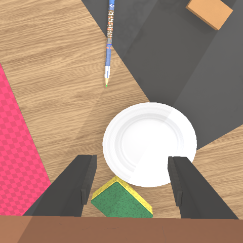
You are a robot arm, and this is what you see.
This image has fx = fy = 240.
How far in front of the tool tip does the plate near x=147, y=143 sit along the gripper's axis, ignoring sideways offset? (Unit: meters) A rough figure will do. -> 0.30m.
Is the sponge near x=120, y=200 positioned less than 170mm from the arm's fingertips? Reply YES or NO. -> NO.
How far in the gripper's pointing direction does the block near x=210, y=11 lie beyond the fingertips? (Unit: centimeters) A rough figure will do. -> 29cm.
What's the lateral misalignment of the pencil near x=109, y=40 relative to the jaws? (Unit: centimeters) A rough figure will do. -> Left 4cm.
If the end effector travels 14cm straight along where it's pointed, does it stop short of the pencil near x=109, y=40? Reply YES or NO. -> YES.
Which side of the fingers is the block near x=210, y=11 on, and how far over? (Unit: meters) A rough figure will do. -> Right 0.11m.
